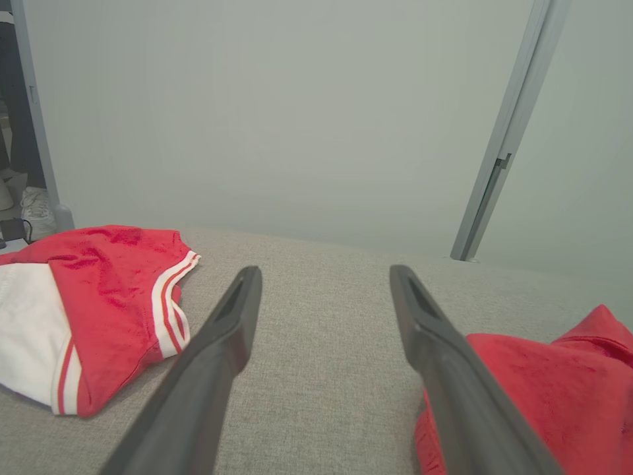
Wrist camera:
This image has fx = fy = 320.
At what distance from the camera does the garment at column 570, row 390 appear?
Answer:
173 millimeters.
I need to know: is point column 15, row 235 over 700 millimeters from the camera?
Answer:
Yes.
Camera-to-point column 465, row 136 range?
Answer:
669 millimeters.
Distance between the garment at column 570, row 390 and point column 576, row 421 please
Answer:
18 millimeters.
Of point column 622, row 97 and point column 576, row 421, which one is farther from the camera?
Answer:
Point column 622, row 97.
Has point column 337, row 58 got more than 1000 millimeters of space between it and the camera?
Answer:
No.
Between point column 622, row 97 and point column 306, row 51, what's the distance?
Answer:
651 millimeters.
